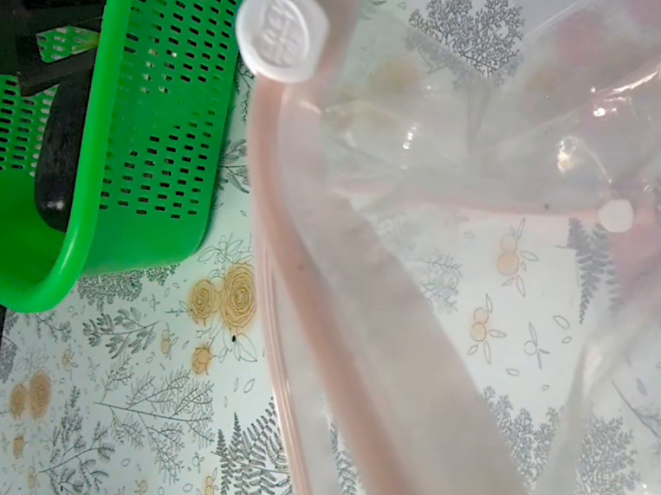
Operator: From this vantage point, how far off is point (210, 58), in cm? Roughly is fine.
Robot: 44 centimeters
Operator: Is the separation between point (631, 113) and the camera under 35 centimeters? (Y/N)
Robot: Y
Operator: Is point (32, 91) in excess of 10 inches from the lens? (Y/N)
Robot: Y
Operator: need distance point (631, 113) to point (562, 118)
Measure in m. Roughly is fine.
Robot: 0.03 meters
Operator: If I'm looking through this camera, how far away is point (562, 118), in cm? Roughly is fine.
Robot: 27 centimeters
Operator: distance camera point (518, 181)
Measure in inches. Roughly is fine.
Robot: 11 inches
